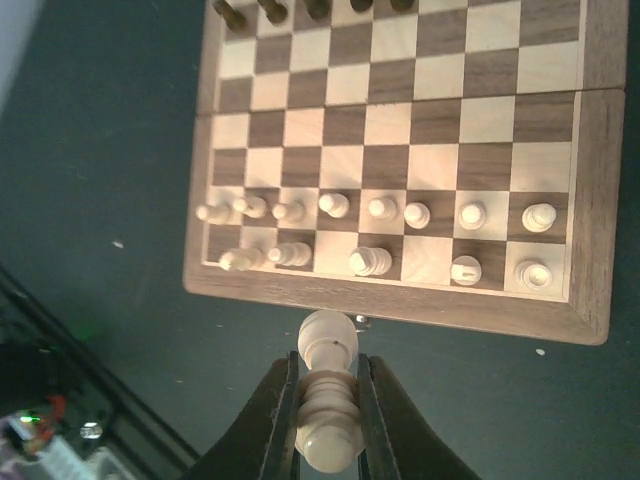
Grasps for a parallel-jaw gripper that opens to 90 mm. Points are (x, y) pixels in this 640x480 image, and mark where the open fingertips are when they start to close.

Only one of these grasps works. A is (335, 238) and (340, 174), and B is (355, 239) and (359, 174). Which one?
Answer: A

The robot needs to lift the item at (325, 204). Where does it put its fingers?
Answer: [[335, 181], [336, 231]]

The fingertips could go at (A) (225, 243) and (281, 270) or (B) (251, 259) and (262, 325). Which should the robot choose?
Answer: A

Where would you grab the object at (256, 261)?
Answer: [[224, 287], [275, 229]]

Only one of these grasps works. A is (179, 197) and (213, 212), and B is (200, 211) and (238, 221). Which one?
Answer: B

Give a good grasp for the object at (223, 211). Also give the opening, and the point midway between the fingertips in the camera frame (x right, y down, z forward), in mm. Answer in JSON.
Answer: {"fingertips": [[214, 235], [224, 195]], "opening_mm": 32, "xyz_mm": [-74, -20, 299]}

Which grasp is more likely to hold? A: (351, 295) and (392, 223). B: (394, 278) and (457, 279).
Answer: A

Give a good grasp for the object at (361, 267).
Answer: [[345, 260], [401, 261]]

